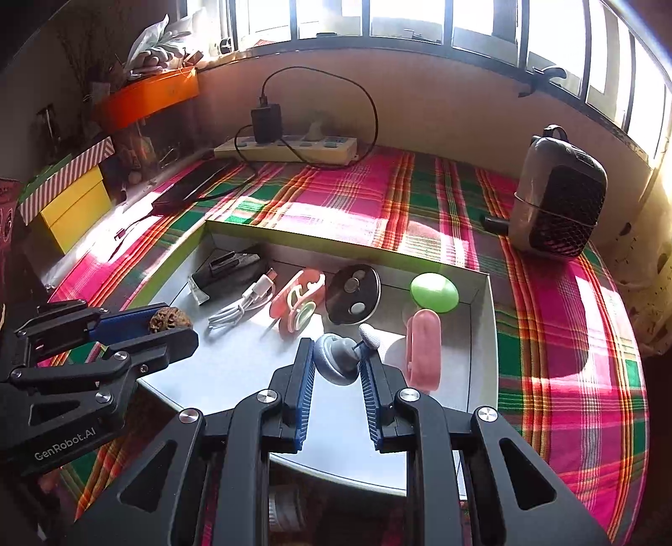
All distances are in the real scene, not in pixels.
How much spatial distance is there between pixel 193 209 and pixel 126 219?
0.467ft

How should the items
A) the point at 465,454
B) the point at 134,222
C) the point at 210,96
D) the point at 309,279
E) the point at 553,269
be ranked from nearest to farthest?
1. the point at 465,454
2. the point at 309,279
3. the point at 553,269
4. the point at 134,222
5. the point at 210,96

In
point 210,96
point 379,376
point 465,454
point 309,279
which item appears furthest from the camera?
point 210,96

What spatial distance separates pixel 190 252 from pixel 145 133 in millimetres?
400

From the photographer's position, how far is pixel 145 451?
0.046m

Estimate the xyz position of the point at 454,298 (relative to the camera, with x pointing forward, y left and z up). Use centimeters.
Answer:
(15.4, -7.8, -1.1)

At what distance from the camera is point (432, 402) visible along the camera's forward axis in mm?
73

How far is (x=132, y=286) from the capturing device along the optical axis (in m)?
0.209

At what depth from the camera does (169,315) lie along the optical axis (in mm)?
126

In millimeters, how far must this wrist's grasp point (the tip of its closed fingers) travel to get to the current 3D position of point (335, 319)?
45

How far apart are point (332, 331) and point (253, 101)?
0.516 meters

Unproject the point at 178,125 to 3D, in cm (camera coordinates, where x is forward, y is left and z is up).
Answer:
(42.1, 34.7, 35.0)

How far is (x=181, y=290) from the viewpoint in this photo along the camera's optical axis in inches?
7.89

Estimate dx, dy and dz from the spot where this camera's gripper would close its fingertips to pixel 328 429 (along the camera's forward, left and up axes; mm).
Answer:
(3, 4, -48)

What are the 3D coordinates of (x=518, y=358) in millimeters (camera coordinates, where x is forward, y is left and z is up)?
(155, -141, -58)

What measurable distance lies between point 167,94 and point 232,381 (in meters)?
0.531

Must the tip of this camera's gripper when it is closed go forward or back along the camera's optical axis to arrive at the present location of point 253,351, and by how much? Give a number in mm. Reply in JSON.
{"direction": "forward", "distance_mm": 37}

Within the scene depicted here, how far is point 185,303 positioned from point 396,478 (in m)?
0.202

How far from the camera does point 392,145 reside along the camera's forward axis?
433 millimetres

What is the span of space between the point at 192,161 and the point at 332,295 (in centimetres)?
49.4

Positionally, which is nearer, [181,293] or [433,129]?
[181,293]

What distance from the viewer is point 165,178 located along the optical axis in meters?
0.406

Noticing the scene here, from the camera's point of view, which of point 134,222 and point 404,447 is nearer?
point 404,447

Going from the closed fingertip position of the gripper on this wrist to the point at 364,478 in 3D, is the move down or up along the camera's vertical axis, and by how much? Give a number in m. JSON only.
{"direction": "down", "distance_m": 0.070}

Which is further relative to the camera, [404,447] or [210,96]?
[210,96]

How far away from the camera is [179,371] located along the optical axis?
15.2 cm

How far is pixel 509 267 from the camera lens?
0.219 m
